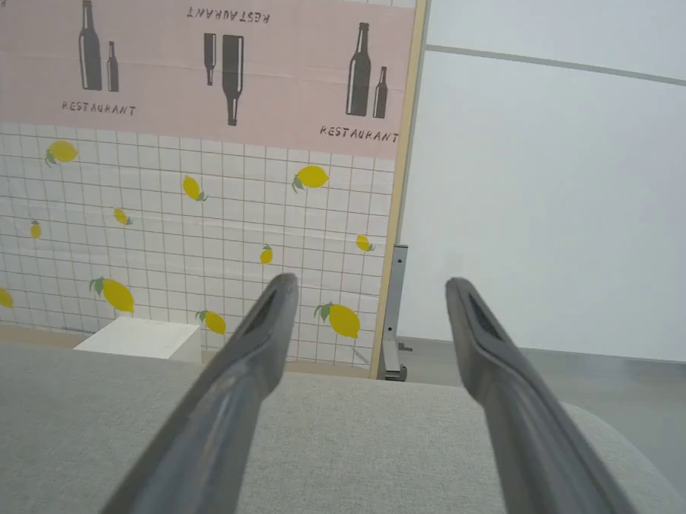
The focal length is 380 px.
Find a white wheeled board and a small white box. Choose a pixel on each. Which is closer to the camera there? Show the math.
White wheeled board: at (595, 207), depth ≈ 104.5 cm
Small white box: at (138, 337), depth ≈ 90.1 cm
Depths: 90.1 < 104.5
Answer: small white box
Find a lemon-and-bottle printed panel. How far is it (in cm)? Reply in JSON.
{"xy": [138, 170], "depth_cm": 87.1}
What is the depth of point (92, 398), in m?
0.38
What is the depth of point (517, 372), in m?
0.08
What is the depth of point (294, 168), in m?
0.86
